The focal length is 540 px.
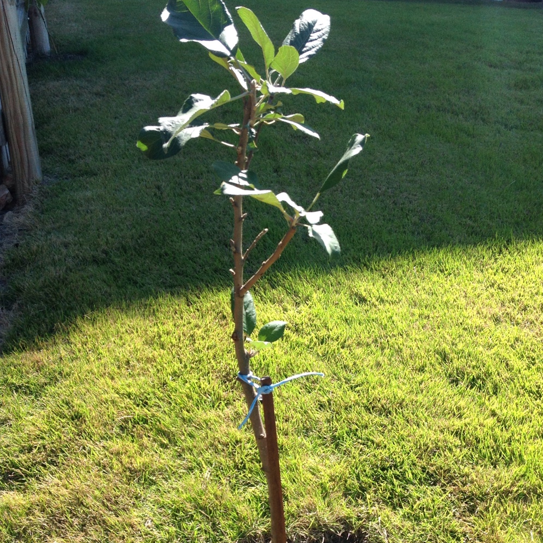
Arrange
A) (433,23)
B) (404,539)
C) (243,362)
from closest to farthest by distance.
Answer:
1. (243,362)
2. (404,539)
3. (433,23)

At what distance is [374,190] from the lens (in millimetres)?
3739

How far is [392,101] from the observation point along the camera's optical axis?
16.4 ft

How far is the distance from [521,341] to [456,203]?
52.4 inches

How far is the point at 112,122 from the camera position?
464 centimetres

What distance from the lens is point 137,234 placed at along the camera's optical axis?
327 centimetres

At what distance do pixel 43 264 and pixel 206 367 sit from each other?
1.26 meters

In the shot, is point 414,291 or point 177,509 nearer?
point 177,509

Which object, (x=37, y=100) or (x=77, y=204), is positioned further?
(x=37, y=100)

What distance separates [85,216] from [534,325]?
2662 millimetres

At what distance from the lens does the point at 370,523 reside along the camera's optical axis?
176 cm

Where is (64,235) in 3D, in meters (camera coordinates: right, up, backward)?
(-1.25, 0.21, -3.27)

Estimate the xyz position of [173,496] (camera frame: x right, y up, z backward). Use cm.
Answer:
(-34, -77, -186)

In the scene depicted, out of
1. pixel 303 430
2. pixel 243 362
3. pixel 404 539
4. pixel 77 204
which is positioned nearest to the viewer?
pixel 243 362

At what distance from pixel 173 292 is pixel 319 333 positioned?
816 millimetres

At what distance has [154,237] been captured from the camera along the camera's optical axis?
324 centimetres

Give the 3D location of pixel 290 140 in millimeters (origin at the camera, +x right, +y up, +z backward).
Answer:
(151, 1055, -4377)

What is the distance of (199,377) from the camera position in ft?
7.71

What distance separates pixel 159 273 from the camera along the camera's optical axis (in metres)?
2.98

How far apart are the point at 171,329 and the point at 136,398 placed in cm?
44

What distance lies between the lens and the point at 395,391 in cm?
223

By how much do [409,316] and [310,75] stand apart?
358 centimetres

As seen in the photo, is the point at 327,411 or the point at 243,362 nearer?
the point at 243,362
